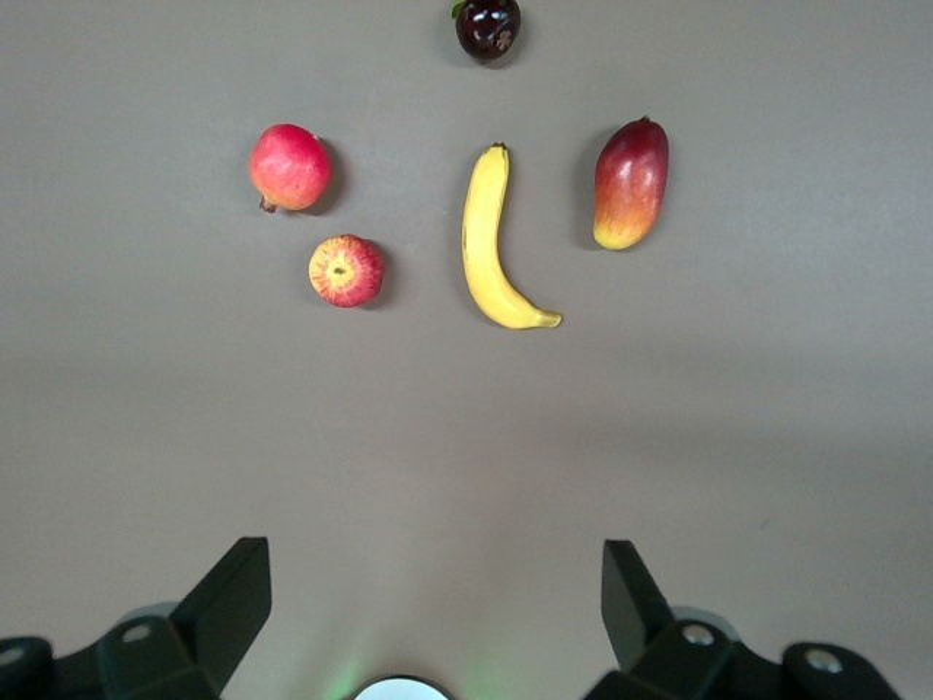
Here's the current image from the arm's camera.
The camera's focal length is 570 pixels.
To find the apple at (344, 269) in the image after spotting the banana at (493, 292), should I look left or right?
Left.
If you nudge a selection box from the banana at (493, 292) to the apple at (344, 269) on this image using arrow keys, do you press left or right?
Left.
